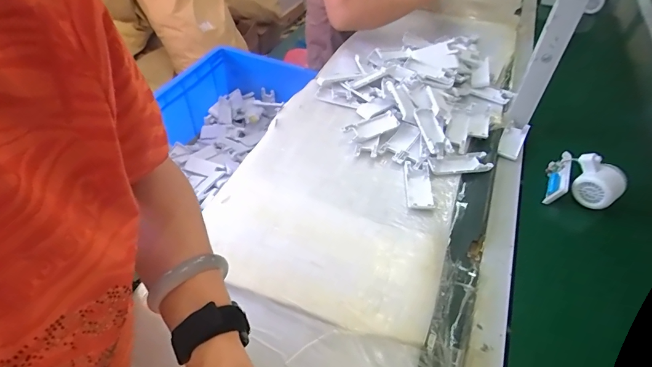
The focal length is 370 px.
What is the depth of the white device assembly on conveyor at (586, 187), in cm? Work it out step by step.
Endpoints: (547, 180), (627, 180)
True size ≈ 13.2 cm
Apparent size = 627 - 547 = 80 px
Distance from the camera = focal length · true size / apparent size = 370 · 13.2 / 80 = 61.0 cm
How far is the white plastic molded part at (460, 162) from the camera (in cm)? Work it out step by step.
Endpoints: (429, 168), (493, 163)
True size ≈ 11.1 cm
Apparent size = √((493 - 429)² + (168 - 163)²) = 64 px
Distance from the camera = focal length · true size / apparent size = 370 · 11.1 / 64 = 64.2 cm
